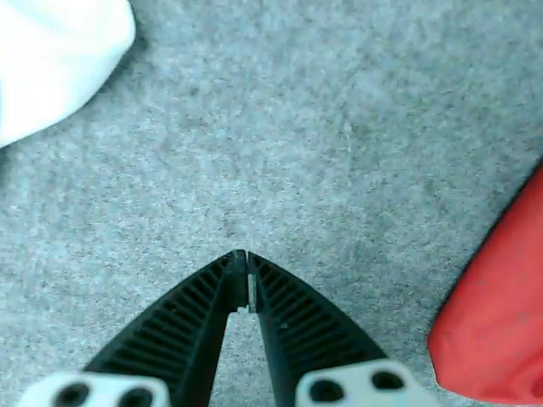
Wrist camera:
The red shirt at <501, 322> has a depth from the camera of 22.5 centimetres.
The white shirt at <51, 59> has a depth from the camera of 17.1 centimetres.
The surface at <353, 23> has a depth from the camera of 17.4 centimetres.
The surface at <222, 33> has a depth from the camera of 17.5 centimetres.
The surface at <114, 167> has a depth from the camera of 20.1 centimetres.
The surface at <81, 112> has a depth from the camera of 19.0 centimetres.
